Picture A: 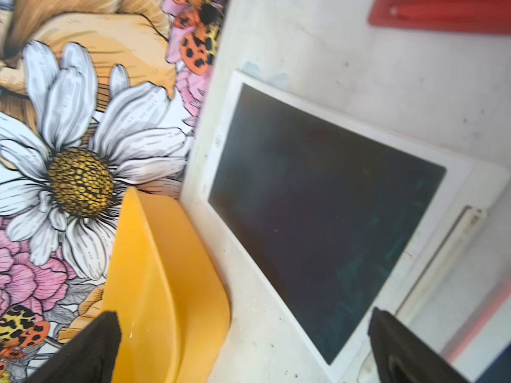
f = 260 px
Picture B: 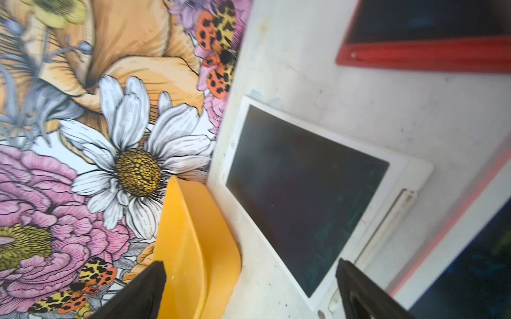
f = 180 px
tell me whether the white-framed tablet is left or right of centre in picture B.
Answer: right
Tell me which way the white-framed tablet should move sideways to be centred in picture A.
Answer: left
